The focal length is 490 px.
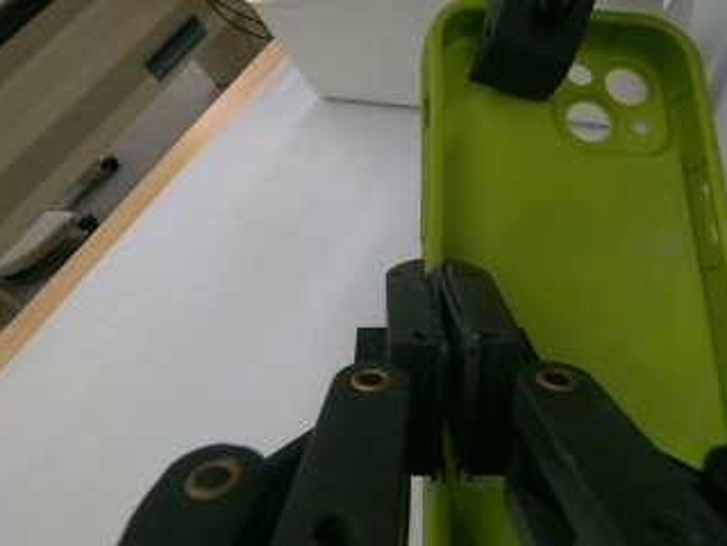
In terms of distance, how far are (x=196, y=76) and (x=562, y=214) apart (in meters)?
2.36

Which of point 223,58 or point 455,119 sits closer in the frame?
point 455,119

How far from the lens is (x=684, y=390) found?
0.10 meters

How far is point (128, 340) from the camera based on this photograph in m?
0.35

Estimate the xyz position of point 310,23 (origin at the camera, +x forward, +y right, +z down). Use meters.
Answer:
(0.328, -0.035, -0.165)

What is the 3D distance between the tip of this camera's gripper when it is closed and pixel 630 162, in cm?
6.1

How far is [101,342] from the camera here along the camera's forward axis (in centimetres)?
36.5

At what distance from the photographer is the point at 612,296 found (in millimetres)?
101

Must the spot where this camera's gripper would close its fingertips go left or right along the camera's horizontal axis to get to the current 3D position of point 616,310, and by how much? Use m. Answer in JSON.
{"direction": "right", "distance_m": 0.039}

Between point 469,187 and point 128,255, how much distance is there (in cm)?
37.4

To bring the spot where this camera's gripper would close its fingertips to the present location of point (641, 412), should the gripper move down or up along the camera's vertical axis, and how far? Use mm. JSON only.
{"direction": "down", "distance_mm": 20}

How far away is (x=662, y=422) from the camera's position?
94 mm

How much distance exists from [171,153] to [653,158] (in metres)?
0.51

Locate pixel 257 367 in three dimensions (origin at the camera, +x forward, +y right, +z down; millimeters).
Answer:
(285, -60, 54)

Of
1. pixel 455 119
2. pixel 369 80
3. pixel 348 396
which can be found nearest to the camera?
pixel 348 396

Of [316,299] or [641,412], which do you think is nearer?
[641,412]

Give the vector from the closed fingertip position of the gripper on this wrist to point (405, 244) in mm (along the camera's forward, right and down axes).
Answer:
(172, 11, -24)

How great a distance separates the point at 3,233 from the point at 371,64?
130.4 cm

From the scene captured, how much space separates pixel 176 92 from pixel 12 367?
6.685ft

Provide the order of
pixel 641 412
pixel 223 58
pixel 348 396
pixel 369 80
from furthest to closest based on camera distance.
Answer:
pixel 223 58, pixel 369 80, pixel 641 412, pixel 348 396

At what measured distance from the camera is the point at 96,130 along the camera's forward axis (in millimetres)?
1345

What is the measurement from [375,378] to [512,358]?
2.1 cm

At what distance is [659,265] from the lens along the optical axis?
10.5 centimetres

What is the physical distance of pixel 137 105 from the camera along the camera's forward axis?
1397mm

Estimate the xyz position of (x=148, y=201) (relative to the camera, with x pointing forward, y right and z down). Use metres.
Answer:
(0.487, -0.208, -0.070)

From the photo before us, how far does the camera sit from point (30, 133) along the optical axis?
1.24 meters

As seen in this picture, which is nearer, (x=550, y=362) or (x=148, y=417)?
(x=550, y=362)
